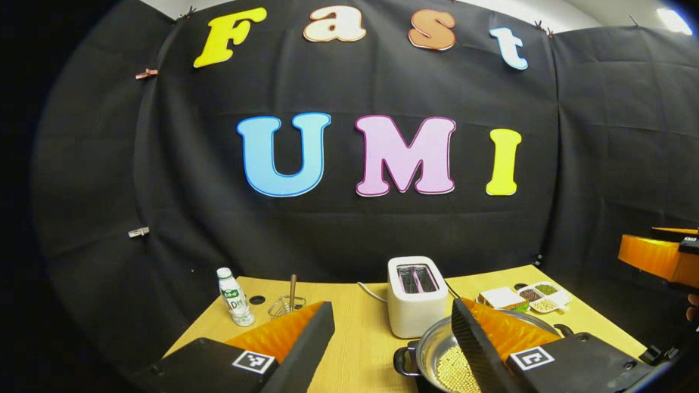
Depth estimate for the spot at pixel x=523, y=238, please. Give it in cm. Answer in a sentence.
The camera sees the spot at pixel x=523, y=238 at a depth of 88.9 cm.
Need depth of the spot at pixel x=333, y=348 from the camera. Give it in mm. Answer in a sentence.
The spot at pixel x=333, y=348 is at a depth of 480 mm.
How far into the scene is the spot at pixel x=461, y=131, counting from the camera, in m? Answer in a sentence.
The camera is separated from the spot at pixel x=461, y=131 by 0.801 m.
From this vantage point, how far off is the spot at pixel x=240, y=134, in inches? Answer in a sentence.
Looking through the camera, the spot at pixel x=240, y=134 is about 31.3 in away.
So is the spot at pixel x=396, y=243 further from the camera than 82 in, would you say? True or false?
false
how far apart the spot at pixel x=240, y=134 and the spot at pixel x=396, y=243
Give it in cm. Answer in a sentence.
The spot at pixel x=240, y=134 and the spot at pixel x=396, y=243 are 73.9 cm apart.
